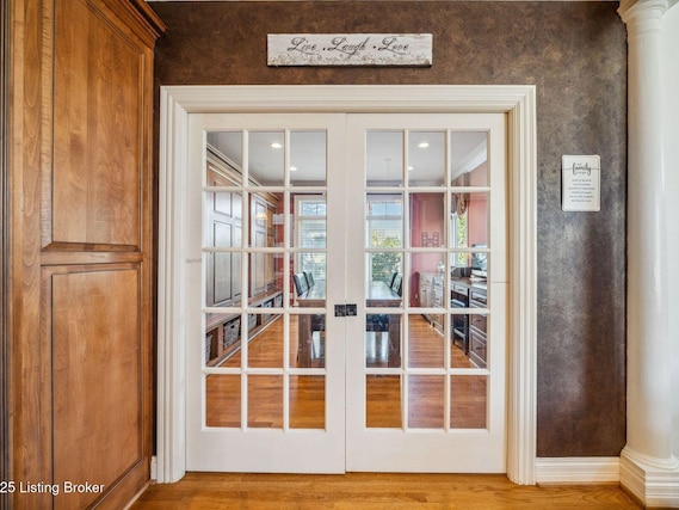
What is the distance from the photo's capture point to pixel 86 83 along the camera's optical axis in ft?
4.78

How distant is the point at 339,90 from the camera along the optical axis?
1.85 m

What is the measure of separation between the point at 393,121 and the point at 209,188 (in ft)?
3.55

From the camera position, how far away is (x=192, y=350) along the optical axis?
1956mm

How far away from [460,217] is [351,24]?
3.91 ft

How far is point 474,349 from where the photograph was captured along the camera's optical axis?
194cm

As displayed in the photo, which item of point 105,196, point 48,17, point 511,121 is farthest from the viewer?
point 511,121

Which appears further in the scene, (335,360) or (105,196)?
(335,360)

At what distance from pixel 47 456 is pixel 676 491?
2.73m

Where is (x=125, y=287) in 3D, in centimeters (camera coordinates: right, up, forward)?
(-103, -16, 171)

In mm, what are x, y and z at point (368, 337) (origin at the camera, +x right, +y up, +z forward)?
(177, -499, 2090)

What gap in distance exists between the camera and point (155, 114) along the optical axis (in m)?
1.90

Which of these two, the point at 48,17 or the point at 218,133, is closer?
the point at 48,17

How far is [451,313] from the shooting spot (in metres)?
1.88

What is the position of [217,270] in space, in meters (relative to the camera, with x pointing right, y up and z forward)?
(-0.68, -0.09, 1.98)

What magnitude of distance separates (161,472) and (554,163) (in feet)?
8.73

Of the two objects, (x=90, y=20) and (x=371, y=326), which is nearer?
(x=90, y=20)

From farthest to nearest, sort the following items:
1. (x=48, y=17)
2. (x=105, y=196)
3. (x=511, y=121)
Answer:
(x=511, y=121) → (x=105, y=196) → (x=48, y=17)

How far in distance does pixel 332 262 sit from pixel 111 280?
104 centimetres

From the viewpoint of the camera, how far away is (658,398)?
1.68m

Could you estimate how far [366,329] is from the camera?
2.03 meters

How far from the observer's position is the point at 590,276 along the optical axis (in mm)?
1799

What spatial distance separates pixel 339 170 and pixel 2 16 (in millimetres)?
1354
